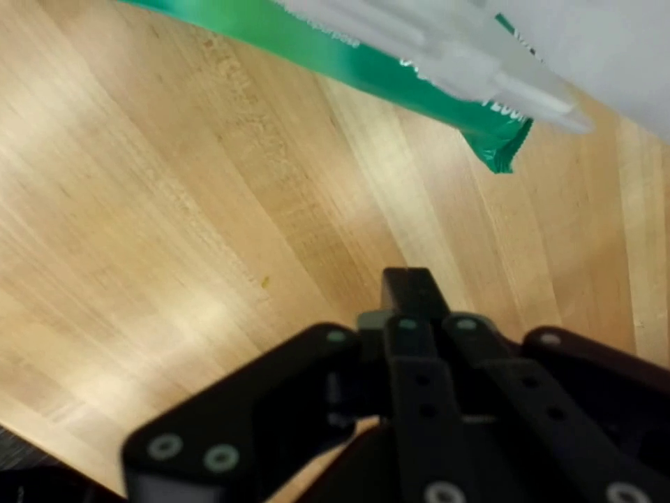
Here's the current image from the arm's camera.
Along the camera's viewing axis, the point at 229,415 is 93mm out.
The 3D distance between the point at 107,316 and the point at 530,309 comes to 272mm.
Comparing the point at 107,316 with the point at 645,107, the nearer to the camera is the point at 645,107.
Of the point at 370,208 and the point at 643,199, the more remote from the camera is the point at 643,199.
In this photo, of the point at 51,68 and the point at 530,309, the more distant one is the point at 530,309.
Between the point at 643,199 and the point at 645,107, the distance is 227mm.
